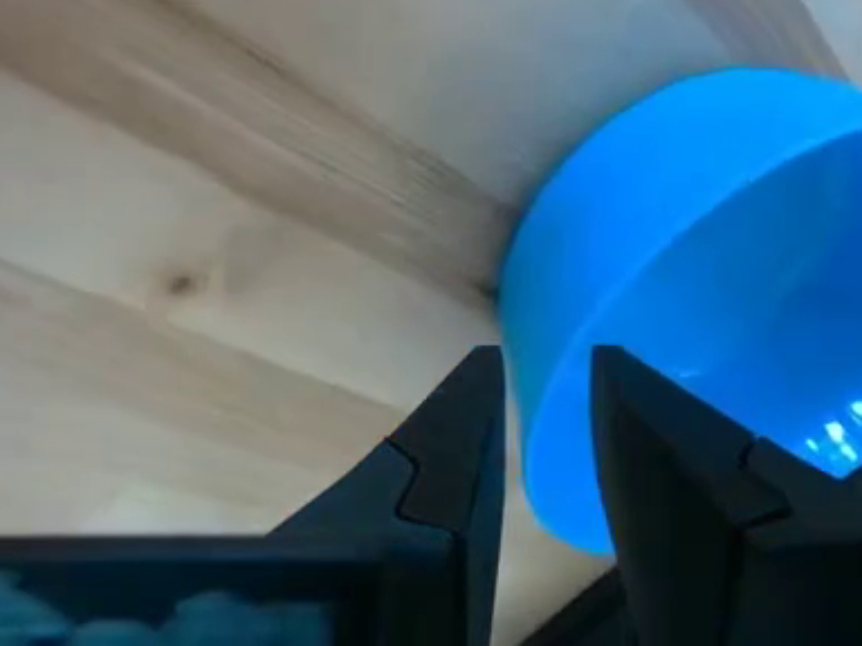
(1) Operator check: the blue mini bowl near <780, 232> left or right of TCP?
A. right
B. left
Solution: A.
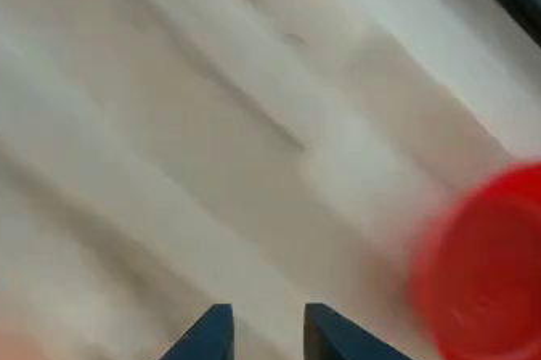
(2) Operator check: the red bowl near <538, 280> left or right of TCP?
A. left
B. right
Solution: B.
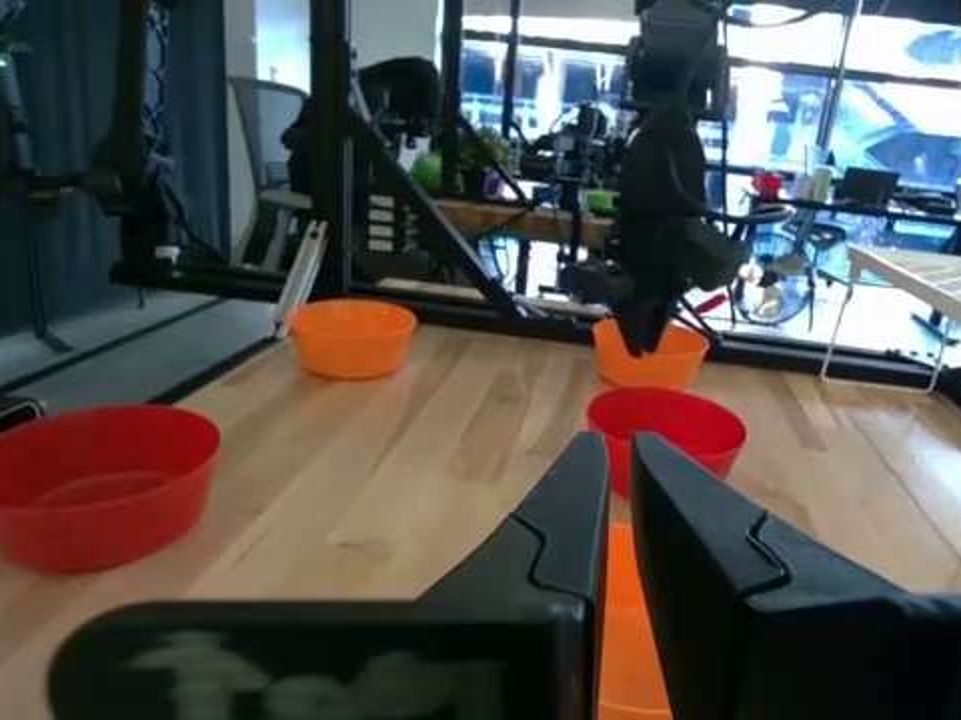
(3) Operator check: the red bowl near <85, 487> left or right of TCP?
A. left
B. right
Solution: A.
